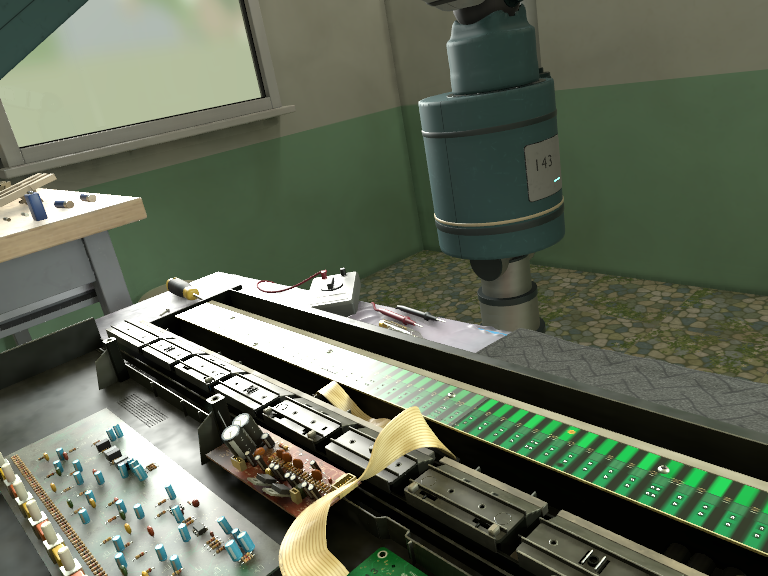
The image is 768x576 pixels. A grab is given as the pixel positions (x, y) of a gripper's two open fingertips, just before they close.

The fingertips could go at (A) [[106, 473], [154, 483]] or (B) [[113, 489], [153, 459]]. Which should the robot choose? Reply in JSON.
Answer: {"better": "B", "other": "blocked"}

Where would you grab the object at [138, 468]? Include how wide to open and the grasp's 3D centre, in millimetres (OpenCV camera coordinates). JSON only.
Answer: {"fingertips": [[119, 487], [150, 458]], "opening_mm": 33, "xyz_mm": [-189, 141, 472]}

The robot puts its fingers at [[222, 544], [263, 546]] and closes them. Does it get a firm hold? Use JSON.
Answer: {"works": true}

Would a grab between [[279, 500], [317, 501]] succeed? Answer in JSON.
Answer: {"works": false, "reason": "misses"}

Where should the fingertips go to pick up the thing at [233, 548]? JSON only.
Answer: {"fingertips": [[217, 548], [265, 547]]}

